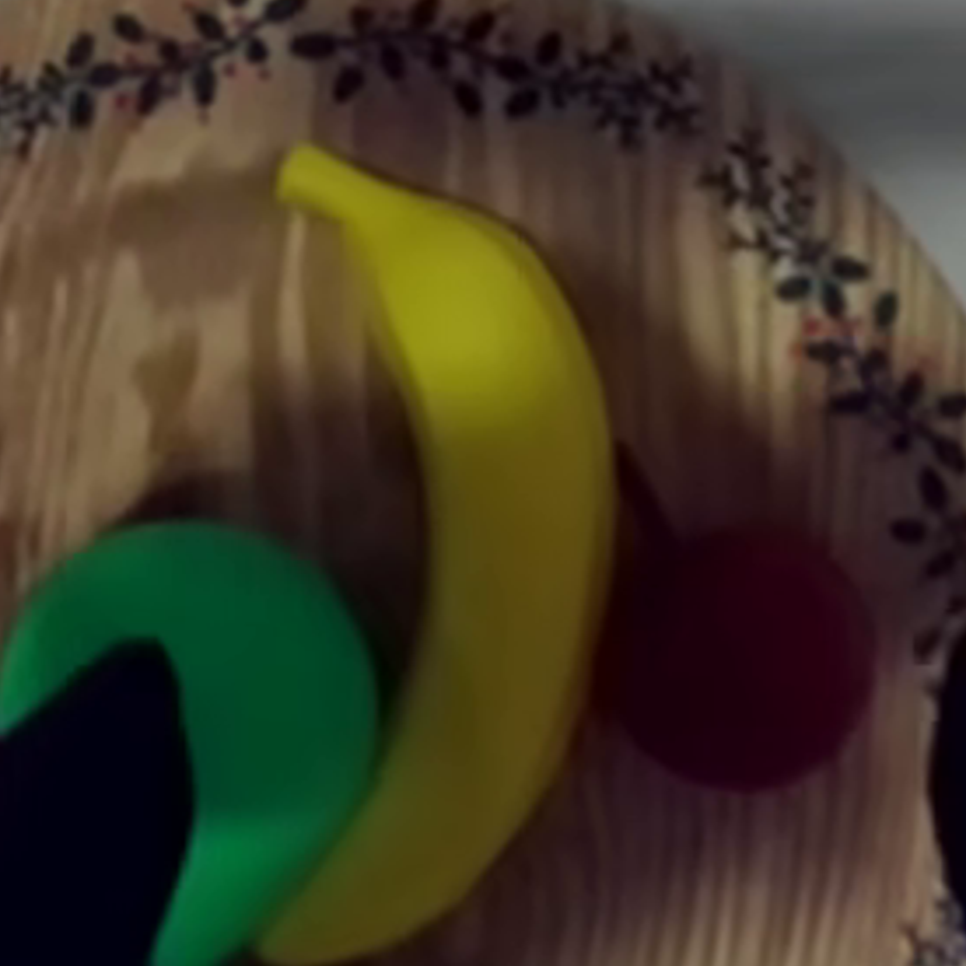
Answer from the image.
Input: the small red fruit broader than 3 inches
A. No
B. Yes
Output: A
